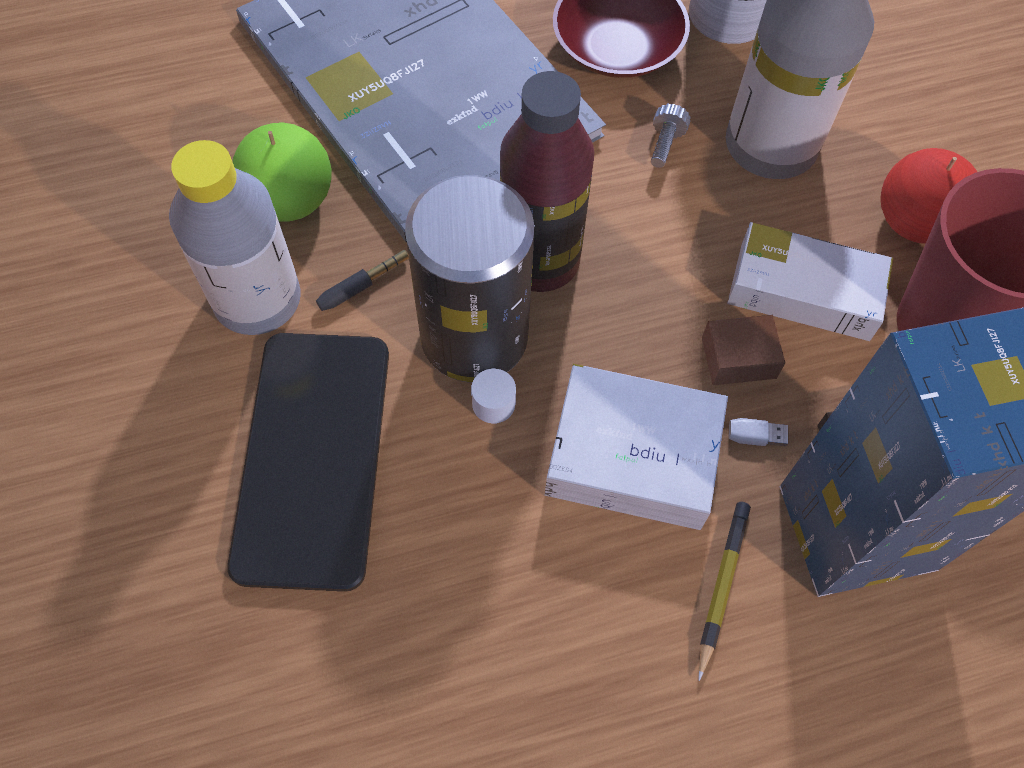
Query: dist the surface at [654, 407] to the can at [471, 274]?
Result: 5.5 inches
Query: distance the box at [915, 456] and the pencil at [723, 584]
Result: 6.5 inches
Query: Okay, the box at [915, 456] versus the plug at [758, 432]: which one's closer to the camera?
Result: the box
Query: The pencil at [723, 584]: less than 52 inches from camera? (Y/N)
Result: Y
Query: depth check: the can at [471, 274] vs the surface at [886, 10], which is farther
Result: the surface at [886, 10]
